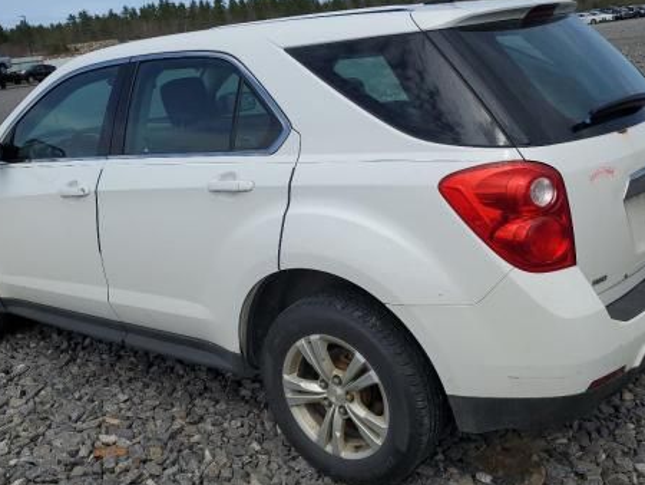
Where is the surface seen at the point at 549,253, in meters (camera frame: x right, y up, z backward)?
(0.71, -0.03, -2.53)

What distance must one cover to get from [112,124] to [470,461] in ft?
7.03

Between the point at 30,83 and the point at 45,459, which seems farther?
the point at 30,83

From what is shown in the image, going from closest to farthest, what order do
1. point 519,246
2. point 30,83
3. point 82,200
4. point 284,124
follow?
point 519,246 → point 284,124 → point 82,200 → point 30,83

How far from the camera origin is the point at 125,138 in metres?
3.58

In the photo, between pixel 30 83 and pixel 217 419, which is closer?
pixel 217 419

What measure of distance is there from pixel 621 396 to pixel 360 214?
66.1 inches

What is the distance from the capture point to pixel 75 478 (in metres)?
3.33

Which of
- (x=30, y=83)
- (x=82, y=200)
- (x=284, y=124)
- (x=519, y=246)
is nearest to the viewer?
(x=519, y=246)

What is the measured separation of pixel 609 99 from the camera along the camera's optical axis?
9.71 feet

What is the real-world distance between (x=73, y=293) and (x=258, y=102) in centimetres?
148

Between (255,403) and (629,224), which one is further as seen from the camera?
(255,403)

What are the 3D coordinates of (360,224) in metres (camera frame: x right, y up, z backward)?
(0.13, 0.06, -2.69)

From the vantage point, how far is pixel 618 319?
104 inches

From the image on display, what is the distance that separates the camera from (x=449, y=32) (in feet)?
9.03

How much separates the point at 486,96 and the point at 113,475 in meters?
2.14

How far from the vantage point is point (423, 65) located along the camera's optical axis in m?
2.72

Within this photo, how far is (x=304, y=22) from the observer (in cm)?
310

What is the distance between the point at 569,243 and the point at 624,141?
526 mm

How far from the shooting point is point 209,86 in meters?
3.29

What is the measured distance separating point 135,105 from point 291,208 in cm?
115

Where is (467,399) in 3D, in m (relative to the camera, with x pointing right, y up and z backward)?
(0.48, -0.52, -2.65)

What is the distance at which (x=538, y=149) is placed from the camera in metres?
2.55
